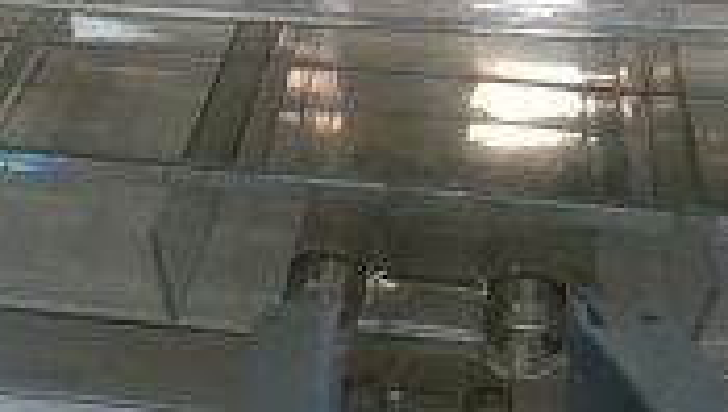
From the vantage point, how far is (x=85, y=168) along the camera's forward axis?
0.13m

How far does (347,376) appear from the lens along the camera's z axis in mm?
181

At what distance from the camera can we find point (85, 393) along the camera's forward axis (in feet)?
0.65

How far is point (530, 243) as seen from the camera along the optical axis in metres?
0.13

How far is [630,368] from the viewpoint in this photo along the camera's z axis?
0.08m

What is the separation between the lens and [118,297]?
0.499ft

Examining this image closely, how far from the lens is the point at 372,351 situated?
0.18 meters

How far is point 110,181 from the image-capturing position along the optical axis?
13.5 cm
